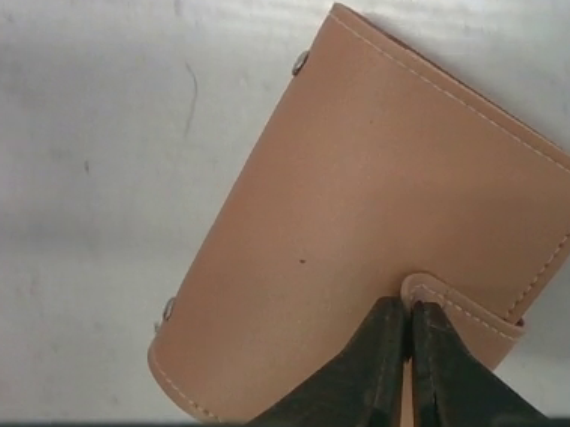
the surface at (69,136) minus the surface at (205,280) depth (centimetres) = 3.3
viewer distance to the surface at (432,95) (centimetres) = 14.4
the surface at (301,149) distance from lens (centimetres) = 15.5
the surface at (122,238) vs the surface at (238,289) farther = surface at (122,238)
the surface at (35,375) depth from viewpoint (centimetres) = 22.5
